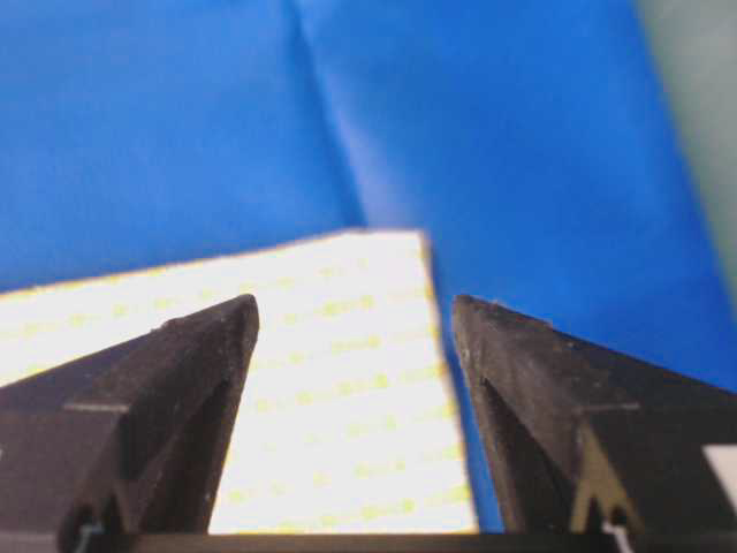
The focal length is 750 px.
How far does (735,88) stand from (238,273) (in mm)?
205

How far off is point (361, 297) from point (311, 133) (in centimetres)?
6.5

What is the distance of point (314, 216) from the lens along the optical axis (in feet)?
0.903

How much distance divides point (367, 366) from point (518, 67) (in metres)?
0.135

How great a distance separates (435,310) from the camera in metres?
0.271

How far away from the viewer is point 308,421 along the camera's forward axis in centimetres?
26.0

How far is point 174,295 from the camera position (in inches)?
10.56

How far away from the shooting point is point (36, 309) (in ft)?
0.873

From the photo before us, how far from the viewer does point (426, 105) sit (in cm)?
29.0

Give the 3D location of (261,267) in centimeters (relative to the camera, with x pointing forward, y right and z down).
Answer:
(27.2, -3.7, -0.7)

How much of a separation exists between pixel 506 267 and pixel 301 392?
0.088 meters

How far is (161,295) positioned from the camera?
268mm

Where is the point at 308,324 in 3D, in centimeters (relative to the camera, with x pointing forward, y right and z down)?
(26.8, -2.0, 1.3)

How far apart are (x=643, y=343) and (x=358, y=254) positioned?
10.9cm

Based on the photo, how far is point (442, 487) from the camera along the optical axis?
257 mm

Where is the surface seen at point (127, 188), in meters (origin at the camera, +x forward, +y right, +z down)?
(0.274, -0.087, -0.036)

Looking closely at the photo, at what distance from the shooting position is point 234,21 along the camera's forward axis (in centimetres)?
28.8

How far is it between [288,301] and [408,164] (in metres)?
0.069
